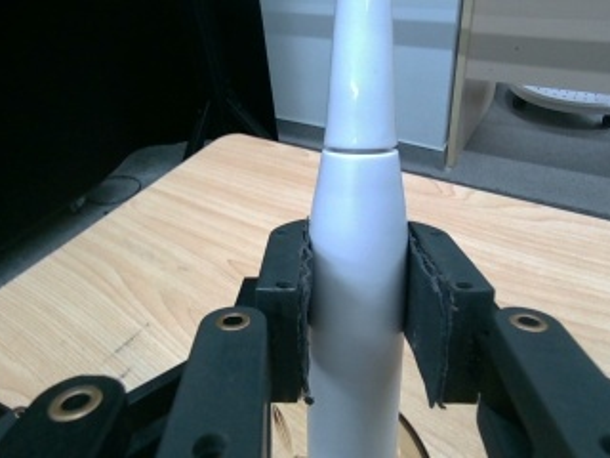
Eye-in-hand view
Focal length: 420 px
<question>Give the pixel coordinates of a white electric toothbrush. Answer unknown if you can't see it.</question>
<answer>(355, 249)</answer>
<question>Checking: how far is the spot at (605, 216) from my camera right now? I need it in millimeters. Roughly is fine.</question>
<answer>1152mm.</answer>
